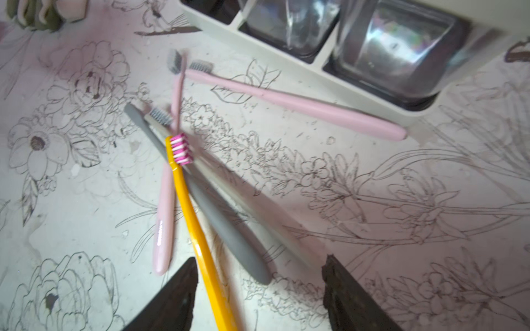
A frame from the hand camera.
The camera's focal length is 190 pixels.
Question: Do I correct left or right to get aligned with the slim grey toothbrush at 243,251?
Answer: Left

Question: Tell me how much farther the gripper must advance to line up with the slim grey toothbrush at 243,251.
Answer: About 1.2 in

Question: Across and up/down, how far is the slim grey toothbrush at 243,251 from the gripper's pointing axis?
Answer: Left 0.5 in, then down 1.0 in

